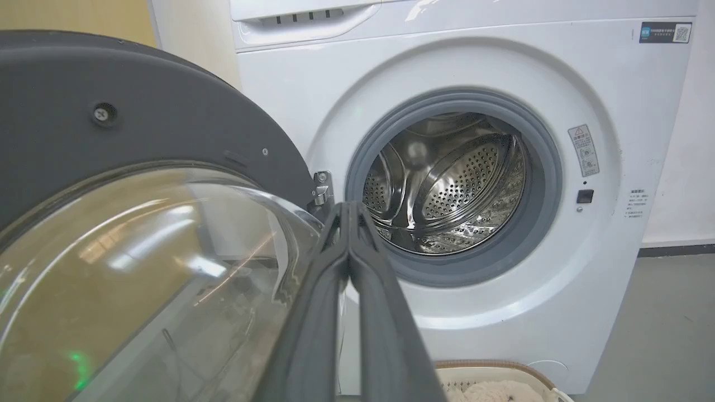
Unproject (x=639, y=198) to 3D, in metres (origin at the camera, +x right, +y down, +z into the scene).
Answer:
(0.424, 0.007, 0.392)

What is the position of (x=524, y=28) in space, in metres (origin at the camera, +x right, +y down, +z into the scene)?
(0.212, -0.209, 0.337)

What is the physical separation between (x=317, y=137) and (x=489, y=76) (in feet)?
0.838

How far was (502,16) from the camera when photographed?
1.103 ft

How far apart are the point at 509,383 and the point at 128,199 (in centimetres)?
62.1

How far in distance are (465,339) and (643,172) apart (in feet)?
1.314

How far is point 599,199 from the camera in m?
0.414

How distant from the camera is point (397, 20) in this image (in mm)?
350

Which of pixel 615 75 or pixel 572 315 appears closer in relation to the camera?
pixel 615 75

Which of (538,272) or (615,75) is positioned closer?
(615,75)

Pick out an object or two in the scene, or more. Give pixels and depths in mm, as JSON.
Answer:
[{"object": "door", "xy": [167, 112], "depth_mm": 209}, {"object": "washing machine", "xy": [475, 67], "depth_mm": 366}]

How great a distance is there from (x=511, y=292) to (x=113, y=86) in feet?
1.962

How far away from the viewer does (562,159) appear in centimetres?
40.3

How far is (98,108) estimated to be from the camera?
17.2 cm

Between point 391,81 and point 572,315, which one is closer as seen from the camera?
point 391,81

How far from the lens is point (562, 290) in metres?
0.461

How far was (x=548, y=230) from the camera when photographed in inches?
17.58

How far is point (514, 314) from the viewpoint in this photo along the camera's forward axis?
1.604 ft
